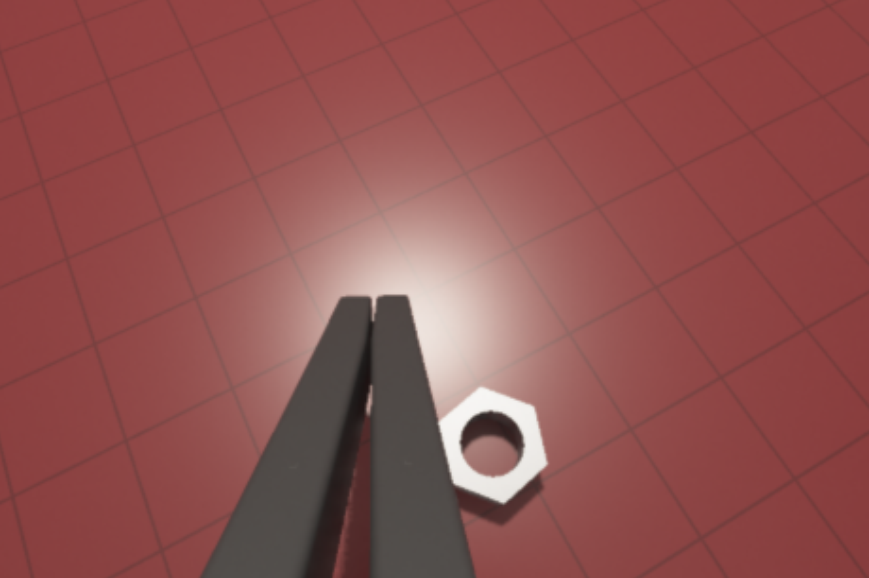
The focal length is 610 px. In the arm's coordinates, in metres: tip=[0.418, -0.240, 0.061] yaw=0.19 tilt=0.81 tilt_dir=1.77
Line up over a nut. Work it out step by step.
Nut: pixel (520, 431)
Going straight down, the gripper lands at: (387, 370)
Gap right in the image ≈ 0.036 m
Gap up in the image ≈ -0.020 m
Image right, in the arm's axes = (cos(yaw), sin(yaw)) = (cos(0.19), sin(0.19)) = (0.982, 0.189)
Image up, in the arm's axes = (-sin(yaw), cos(yaw)) = (-0.189, 0.982)
Move = gap right * image right + gap up * image up = 0.036 * (0.982, 0.189) + (-0.020) * (-0.189, 0.982) = (0.039, -0.013) m
Target = tip + move = (0.418, -0.240) + (0.039, -0.013) = (0.457, -0.253) m
Length of the move = sqrt(0.039^2 + (-0.013)^2) = 0.041 m
Lined up to begin with (within 0.02 m)? 0.041 >= 0.02, so no
